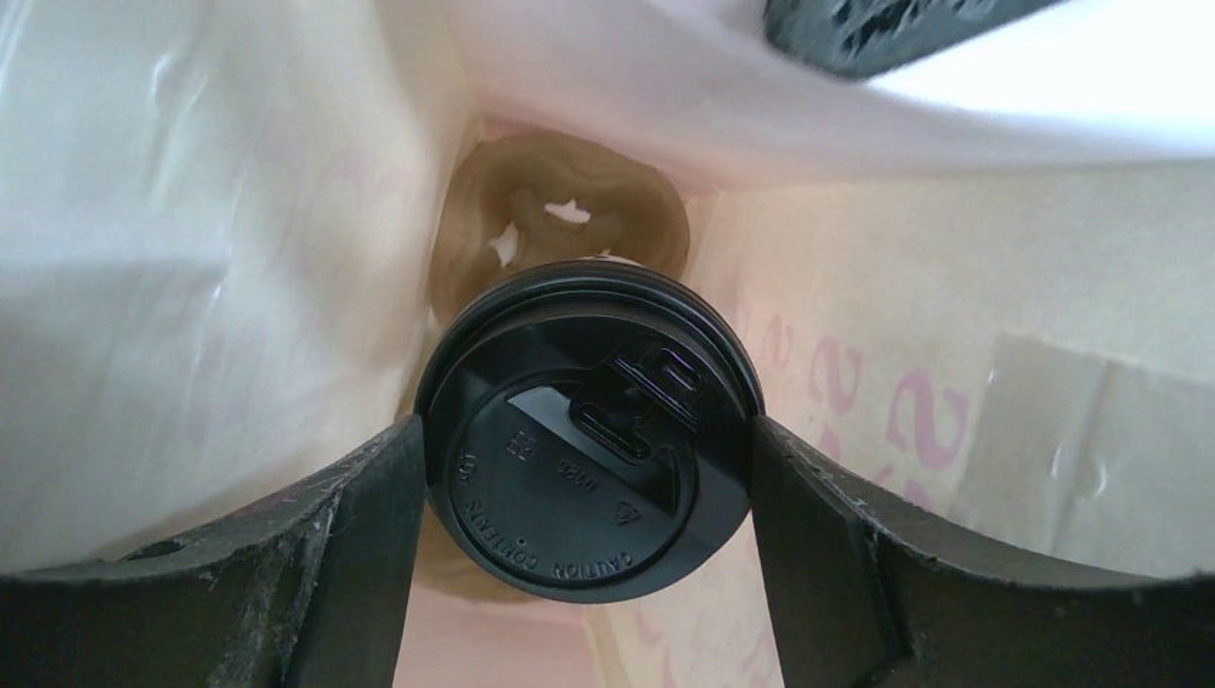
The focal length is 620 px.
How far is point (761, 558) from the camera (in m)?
0.13
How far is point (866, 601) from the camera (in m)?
0.08
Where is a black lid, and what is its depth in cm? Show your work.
Position in the image: (588, 393)
Edge pixels: (566, 263), (620, 599)
Apparent size = sqrt((620 - 566)**2 + (599 - 263)**2) = 340 px
True size ~ 8.2 cm
Distance from the camera = focal length * true size / apparent size = 620 * 8.2 / 340 = 15.0 cm
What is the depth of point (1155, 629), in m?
0.04
